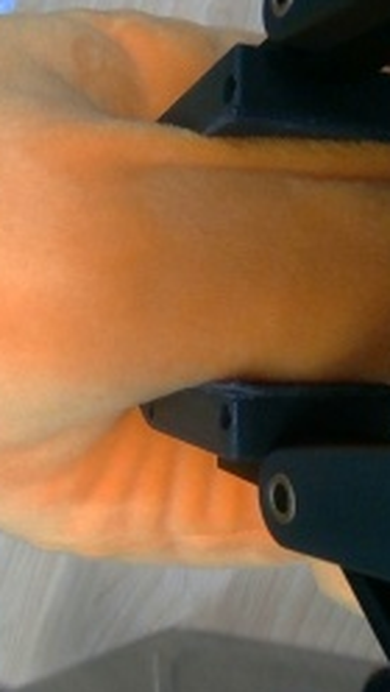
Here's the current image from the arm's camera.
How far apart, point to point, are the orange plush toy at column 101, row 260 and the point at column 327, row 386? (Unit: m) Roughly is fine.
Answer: 0.03 metres
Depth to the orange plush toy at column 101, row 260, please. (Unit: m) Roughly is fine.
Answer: 0.08 metres
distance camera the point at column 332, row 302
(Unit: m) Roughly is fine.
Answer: 0.08 metres
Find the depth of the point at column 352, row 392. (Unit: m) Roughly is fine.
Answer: 0.08 metres
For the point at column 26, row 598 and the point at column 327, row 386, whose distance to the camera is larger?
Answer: the point at column 26, row 598
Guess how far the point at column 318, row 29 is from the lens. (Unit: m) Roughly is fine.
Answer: 0.07 metres
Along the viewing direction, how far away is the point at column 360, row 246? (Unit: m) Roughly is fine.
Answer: 0.09 metres
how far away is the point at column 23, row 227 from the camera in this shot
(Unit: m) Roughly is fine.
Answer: 0.08 metres
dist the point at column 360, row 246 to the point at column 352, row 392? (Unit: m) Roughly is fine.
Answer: 0.02 metres
